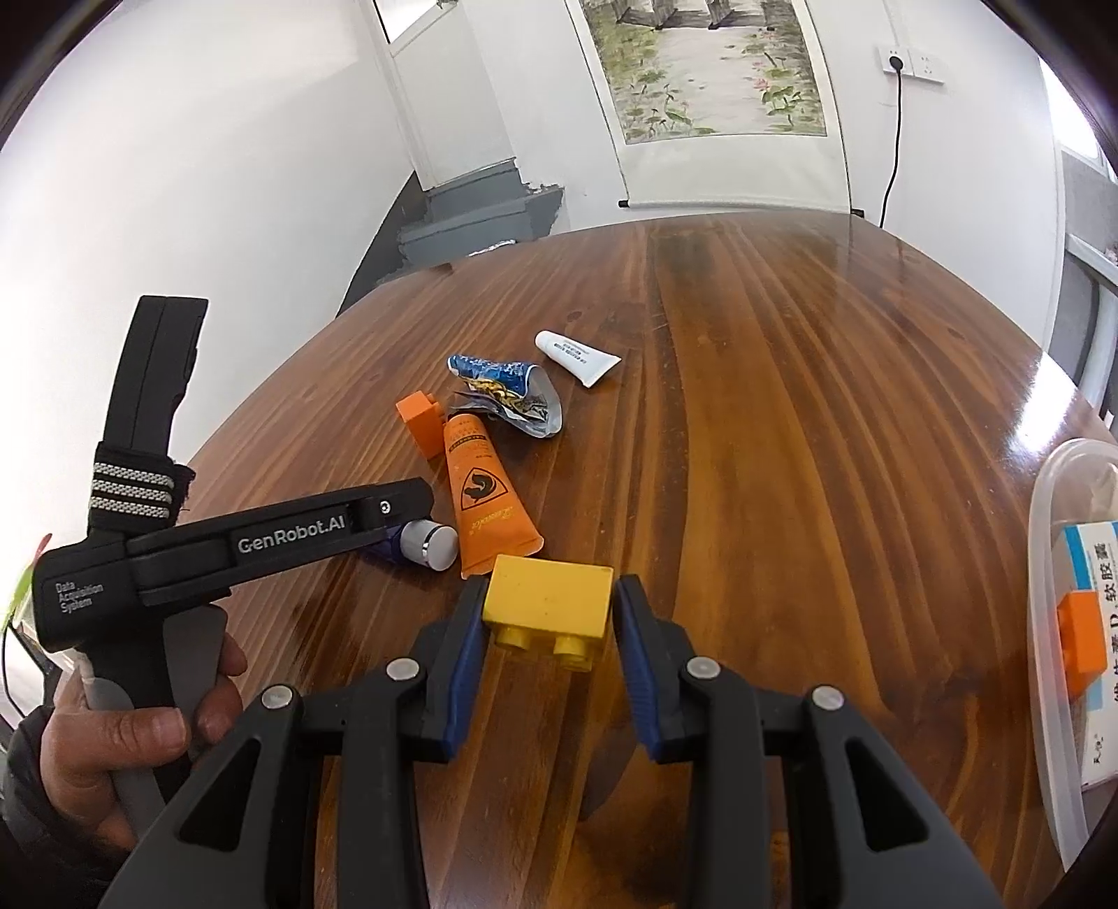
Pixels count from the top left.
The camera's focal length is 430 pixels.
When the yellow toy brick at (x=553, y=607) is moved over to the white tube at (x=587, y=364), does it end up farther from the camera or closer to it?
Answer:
Farther
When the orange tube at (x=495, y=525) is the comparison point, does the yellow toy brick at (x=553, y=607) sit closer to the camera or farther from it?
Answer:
Closer
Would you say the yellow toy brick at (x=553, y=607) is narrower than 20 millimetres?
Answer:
No
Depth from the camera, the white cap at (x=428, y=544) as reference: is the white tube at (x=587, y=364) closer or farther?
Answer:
Farther
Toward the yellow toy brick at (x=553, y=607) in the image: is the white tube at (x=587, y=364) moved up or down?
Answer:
Down
